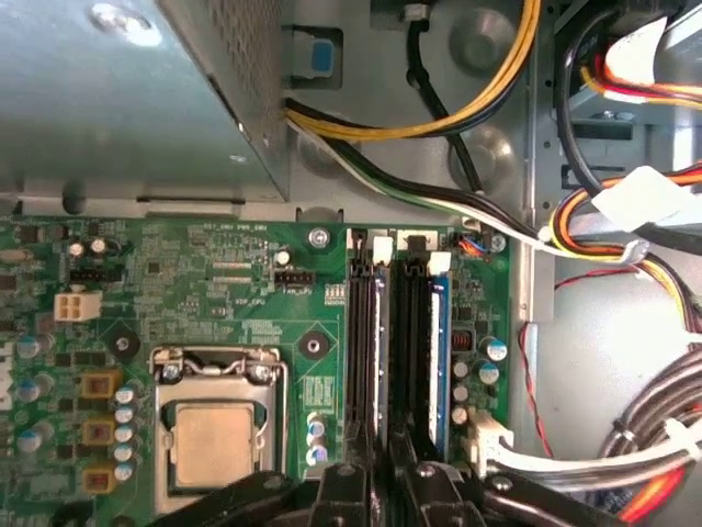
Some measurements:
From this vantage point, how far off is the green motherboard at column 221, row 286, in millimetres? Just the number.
174

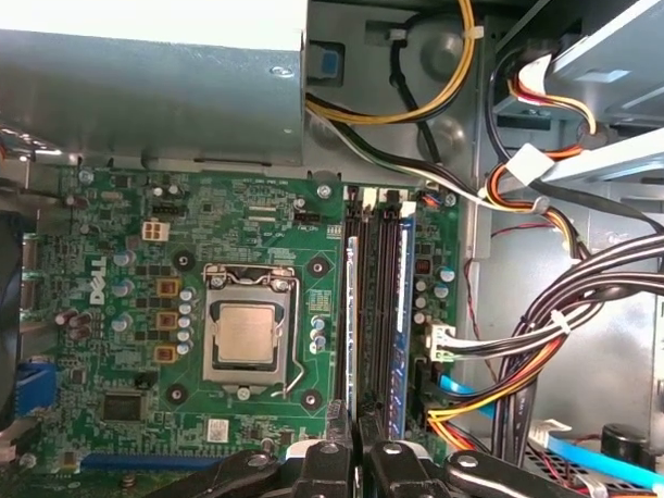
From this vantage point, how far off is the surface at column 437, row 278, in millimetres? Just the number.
251

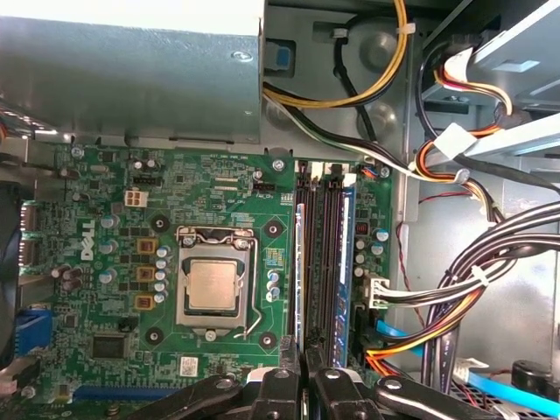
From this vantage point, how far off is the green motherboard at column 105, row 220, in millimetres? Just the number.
222

